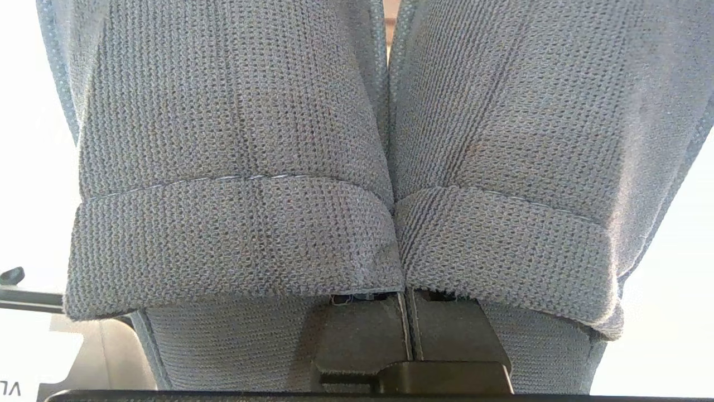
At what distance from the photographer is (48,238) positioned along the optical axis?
568 mm

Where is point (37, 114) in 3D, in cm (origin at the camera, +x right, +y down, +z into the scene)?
(-52.5, -13.9, 58.1)

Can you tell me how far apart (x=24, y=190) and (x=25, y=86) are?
172mm

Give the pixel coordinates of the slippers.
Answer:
(357, 185)

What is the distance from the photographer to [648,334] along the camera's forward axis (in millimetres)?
576

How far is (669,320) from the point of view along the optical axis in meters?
0.58

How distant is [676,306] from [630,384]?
14.9cm

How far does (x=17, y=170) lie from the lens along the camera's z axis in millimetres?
575

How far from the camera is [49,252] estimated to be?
0.57 metres

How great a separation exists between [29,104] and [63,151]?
93 millimetres

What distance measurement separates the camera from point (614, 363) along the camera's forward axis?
1.878 ft

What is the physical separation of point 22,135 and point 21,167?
52 millimetres

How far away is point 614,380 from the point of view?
571mm

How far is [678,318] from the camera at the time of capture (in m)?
0.58

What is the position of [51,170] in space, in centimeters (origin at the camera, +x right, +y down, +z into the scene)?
(-49.7, -4.7, 57.6)
